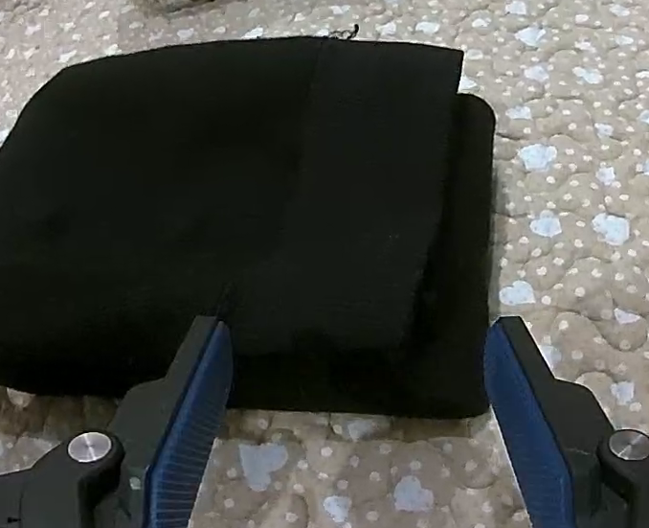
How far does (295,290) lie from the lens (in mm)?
170

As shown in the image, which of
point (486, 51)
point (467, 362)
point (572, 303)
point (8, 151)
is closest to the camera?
point (467, 362)

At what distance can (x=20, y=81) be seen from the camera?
1.327 feet

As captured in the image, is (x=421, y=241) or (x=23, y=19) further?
(x=23, y=19)

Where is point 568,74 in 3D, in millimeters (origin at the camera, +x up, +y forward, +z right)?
(90, 260, 119)

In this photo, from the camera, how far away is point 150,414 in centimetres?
9.1

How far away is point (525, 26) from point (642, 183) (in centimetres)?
12.6

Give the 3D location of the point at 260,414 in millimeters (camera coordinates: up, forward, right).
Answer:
(-52, 199, -22)

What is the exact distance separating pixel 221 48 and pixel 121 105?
49 millimetres

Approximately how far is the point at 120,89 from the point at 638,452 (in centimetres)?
23.1

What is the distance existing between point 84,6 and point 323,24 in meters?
0.267

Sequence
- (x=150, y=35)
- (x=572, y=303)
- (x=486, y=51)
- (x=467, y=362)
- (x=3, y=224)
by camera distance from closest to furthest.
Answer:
(x=467, y=362), (x=572, y=303), (x=3, y=224), (x=486, y=51), (x=150, y=35)

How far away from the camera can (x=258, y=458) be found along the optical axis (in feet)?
0.623

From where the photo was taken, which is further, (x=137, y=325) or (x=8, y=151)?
(x=8, y=151)

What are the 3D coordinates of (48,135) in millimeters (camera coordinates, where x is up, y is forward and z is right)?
(53, 234, -121)

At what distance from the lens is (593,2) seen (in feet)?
0.956

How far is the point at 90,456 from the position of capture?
0.256ft

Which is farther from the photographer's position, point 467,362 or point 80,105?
point 80,105

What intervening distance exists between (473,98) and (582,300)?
0.086 metres

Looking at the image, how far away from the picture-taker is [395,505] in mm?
170

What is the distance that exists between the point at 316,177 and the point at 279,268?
35mm

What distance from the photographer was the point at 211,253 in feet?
0.612

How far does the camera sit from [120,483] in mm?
77
